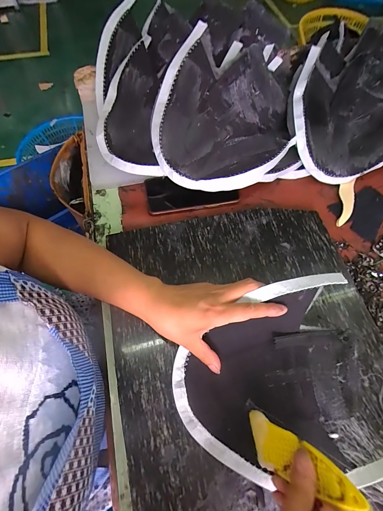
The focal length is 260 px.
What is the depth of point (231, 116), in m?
0.363
